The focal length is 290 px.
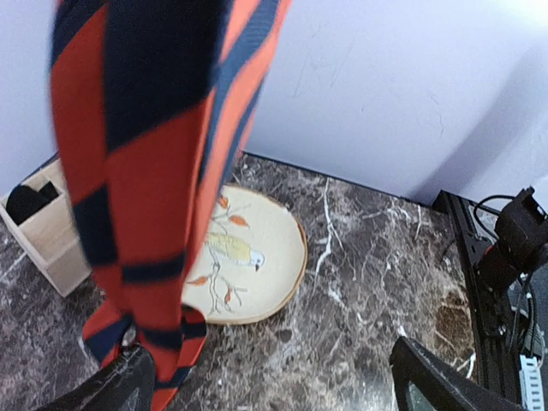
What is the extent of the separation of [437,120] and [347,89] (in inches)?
6.73

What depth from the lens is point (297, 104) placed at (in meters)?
0.500

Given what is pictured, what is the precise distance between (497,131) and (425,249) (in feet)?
0.909

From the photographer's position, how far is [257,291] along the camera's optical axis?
0.961 feet

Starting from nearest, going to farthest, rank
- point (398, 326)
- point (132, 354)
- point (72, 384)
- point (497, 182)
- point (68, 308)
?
point (132, 354)
point (72, 384)
point (68, 308)
point (398, 326)
point (497, 182)

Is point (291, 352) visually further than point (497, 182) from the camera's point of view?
No

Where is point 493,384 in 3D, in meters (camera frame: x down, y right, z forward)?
(0.210, 0.269, 0.230)

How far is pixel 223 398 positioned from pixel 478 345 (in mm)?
305

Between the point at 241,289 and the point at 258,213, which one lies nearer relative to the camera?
the point at 241,289

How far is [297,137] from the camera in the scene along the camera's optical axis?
54.0 cm

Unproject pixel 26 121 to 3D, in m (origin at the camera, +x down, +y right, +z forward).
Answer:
(-0.148, -0.416, 0.375)

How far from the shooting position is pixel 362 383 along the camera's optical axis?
240 millimetres

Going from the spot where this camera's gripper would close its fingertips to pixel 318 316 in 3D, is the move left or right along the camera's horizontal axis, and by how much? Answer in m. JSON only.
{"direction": "right", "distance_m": 0.053}

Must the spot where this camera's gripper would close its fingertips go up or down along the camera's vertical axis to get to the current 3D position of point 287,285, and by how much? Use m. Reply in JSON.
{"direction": "down", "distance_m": 0.026}

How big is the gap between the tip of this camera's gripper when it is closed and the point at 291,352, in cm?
18.9

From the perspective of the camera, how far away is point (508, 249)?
292 mm

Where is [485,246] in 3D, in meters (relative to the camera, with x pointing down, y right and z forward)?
(0.066, 0.369, 0.397)

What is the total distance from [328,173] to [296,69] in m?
0.210

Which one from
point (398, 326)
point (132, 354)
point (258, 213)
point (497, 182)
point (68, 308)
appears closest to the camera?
point (132, 354)

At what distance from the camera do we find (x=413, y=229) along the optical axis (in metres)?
0.415

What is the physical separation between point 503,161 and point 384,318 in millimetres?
416

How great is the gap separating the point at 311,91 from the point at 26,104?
1.640 ft

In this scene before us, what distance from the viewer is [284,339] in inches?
10.61

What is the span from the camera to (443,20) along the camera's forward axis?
336mm

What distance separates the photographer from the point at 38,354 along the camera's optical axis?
0.663ft

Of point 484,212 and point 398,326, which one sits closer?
point 398,326

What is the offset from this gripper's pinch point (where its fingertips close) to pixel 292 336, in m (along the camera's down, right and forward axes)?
(0.075, 0.023, 0.180)
